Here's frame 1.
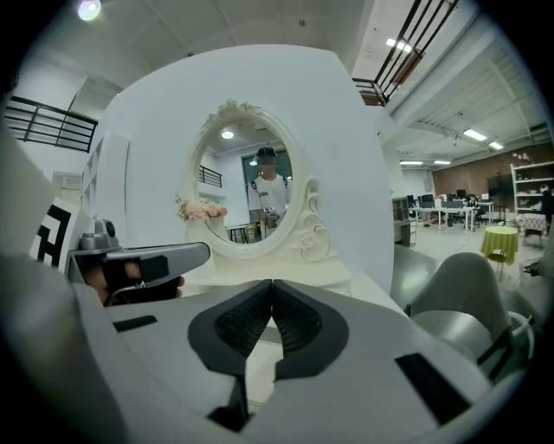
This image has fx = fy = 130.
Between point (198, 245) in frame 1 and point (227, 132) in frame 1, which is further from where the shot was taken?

point (227, 132) in frame 1

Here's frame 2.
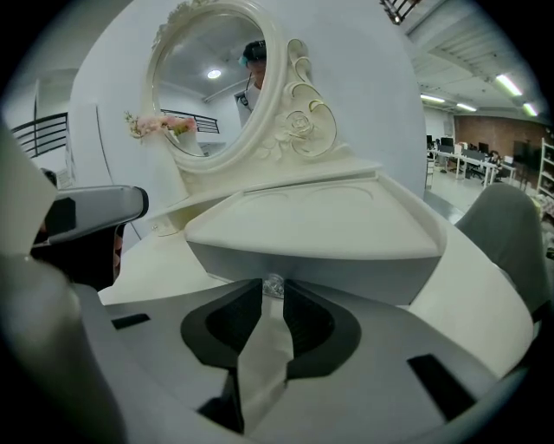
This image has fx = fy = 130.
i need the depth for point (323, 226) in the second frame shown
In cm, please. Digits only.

9.9

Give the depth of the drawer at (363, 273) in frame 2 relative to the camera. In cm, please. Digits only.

7.3

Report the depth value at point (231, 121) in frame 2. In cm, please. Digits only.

473.0

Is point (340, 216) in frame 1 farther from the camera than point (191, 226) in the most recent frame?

yes

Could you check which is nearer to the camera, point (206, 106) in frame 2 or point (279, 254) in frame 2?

point (279, 254) in frame 2

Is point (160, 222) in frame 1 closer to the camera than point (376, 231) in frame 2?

no

